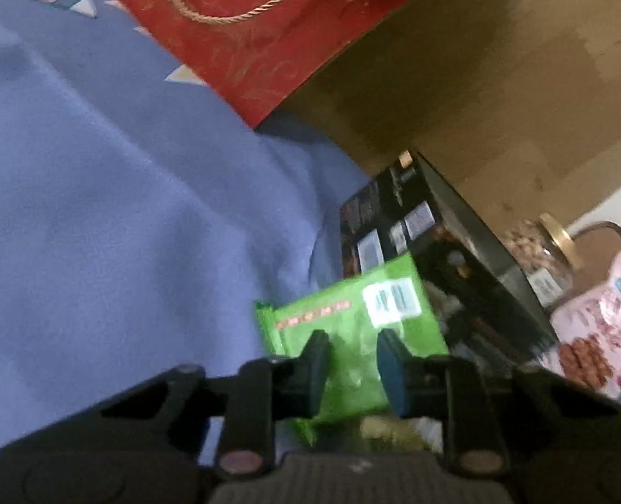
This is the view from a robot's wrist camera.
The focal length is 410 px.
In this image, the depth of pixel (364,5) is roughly 245 millimeters.
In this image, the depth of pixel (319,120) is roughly 428 millimeters.
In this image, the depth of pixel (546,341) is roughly 302 millimeters.
